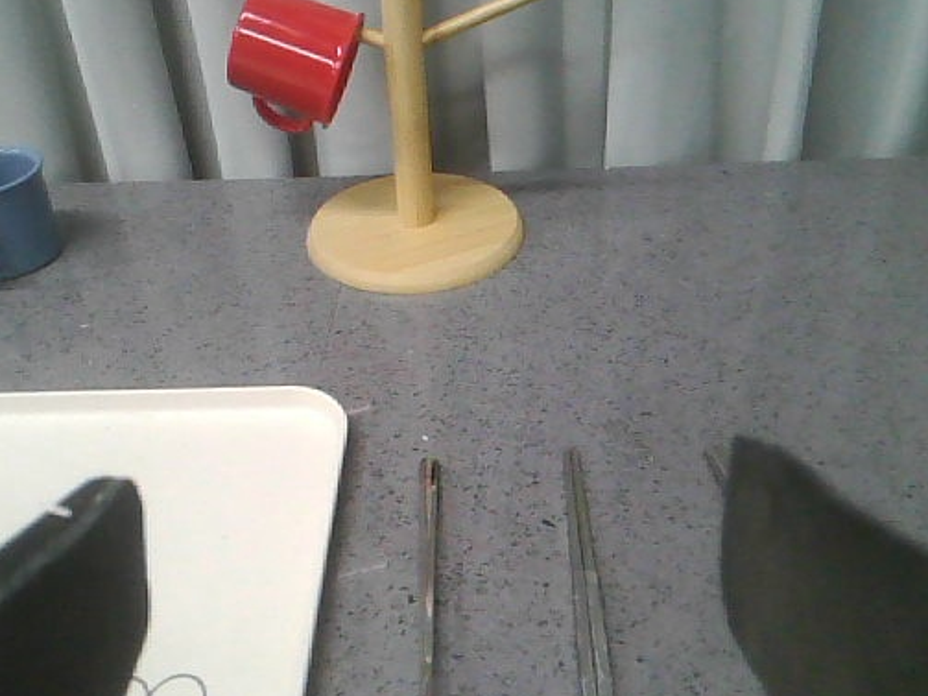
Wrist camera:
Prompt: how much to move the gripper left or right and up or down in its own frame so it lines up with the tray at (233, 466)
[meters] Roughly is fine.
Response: 0.10 left, 0.17 down

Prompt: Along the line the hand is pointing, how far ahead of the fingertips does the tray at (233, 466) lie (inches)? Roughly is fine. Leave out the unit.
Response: 11

